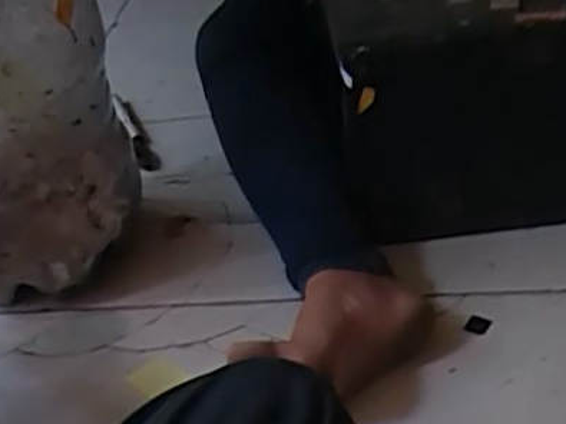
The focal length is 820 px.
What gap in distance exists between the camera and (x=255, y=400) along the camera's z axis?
43.8 cm

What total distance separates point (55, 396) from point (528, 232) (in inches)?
18.33

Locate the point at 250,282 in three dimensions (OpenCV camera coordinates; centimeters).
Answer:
(-3.2, 6.7, 77.7)

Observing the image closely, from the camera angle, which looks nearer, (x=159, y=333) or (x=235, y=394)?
(x=235, y=394)

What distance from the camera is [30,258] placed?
80.3 centimetres

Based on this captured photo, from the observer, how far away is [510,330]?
2.307 feet

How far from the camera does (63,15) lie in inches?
30.04

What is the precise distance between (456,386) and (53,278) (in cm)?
39.9

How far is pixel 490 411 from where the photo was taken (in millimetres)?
635

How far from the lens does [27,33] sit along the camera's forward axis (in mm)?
778

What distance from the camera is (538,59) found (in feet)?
2.644

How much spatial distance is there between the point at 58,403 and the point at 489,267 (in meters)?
0.407

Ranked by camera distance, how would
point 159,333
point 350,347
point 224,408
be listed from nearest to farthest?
point 224,408 → point 350,347 → point 159,333

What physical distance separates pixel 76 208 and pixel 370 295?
0.986 feet

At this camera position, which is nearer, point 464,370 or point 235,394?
point 235,394

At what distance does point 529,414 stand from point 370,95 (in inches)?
11.82

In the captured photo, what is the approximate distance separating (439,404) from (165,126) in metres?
0.706

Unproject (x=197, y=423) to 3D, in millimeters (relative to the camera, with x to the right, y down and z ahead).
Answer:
(-46, 112, 431)

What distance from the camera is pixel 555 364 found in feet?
2.182

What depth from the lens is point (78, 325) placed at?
0.786 meters

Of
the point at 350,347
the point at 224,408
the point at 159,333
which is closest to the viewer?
the point at 224,408

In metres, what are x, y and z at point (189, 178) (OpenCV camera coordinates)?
(-0.112, -0.040, 0.976)

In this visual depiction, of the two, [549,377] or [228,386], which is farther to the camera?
[549,377]
